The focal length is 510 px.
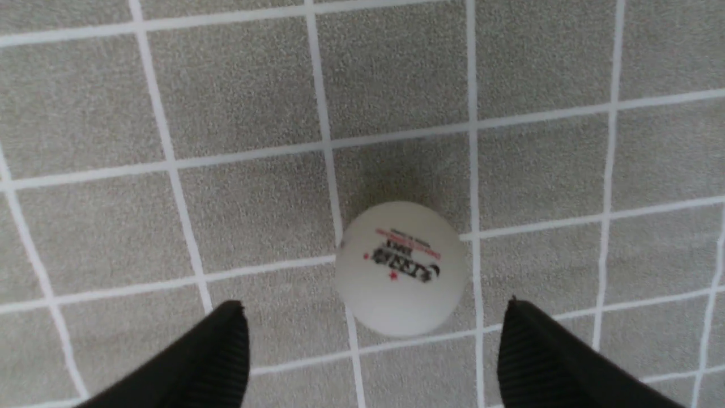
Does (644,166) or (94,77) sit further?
(644,166)

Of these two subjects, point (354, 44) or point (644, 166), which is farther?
point (644, 166)

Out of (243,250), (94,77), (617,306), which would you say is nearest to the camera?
(94,77)

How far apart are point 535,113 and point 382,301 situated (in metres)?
0.080

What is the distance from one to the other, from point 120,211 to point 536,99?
136mm

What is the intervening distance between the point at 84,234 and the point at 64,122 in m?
0.035

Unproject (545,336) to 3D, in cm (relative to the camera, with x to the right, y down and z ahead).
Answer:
(3.4, 2.4, 9.6)

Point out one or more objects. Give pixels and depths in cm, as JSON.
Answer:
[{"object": "logo-printed ball", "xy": [401, 270], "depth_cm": 14.4}]

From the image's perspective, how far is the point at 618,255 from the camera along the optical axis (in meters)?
0.190

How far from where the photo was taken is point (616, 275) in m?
0.193

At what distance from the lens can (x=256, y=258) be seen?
172mm

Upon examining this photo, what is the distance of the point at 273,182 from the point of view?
163 millimetres

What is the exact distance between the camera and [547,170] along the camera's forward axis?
6.85 inches

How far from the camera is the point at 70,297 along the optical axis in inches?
6.62

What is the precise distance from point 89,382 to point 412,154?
0.137m

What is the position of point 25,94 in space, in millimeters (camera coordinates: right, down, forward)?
(-96, -33, 145)

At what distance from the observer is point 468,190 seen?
173 mm

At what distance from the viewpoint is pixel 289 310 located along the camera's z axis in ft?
0.591
